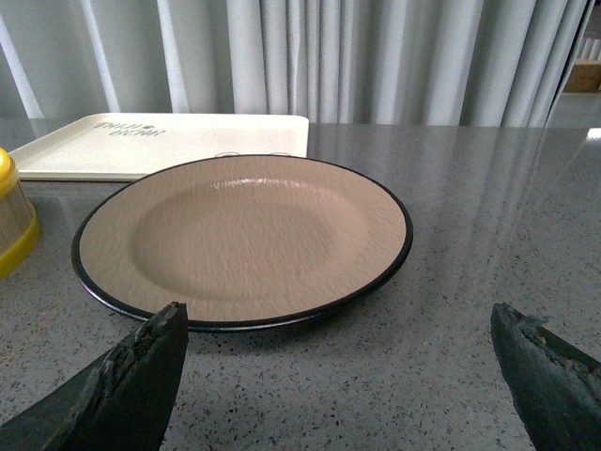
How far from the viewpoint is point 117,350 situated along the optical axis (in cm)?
7.7

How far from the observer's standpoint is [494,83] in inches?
24.06

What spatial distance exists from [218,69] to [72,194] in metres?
0.360

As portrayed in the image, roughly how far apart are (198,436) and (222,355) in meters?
0.047

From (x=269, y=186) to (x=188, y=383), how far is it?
7.29 inches

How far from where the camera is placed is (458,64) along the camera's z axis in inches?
23.48

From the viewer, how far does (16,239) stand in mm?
287

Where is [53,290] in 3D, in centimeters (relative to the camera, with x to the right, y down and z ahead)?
(-17.4, 4.3, 26.1)

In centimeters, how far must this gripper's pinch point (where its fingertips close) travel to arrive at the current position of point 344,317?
14.4

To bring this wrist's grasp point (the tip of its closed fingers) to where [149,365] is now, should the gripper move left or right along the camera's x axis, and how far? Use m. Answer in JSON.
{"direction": "left", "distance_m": 0.040}

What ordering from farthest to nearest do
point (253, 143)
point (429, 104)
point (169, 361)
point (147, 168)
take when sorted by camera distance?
point (429, 104)
point (253, 143)
point (147, 168)
point (169, 361)

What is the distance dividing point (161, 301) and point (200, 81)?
0.536 m

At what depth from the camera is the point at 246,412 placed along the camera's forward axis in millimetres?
182

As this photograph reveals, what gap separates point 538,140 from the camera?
1.915 ft

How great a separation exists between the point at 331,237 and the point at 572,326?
166 mm

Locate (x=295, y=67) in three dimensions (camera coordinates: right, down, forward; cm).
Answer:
(-0.9, -26.3, 60.1)

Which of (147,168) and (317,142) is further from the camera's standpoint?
(317,142)

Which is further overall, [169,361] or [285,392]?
[285,392]

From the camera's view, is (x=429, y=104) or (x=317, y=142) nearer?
(x=317, y=142)

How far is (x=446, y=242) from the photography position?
0.321m

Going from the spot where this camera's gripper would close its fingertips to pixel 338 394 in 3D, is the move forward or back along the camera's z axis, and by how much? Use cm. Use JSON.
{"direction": "forward", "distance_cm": 9.1}

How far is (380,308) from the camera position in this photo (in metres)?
0.247

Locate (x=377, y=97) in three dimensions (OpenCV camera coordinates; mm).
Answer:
(133, -229, 644)

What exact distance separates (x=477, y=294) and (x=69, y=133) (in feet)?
1.960

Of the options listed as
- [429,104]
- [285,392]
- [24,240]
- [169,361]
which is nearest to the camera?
[169,361]

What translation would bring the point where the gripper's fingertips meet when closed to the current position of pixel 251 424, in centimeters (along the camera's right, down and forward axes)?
(-3.1, 7.0, 7.7)

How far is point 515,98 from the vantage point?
2.041 feet
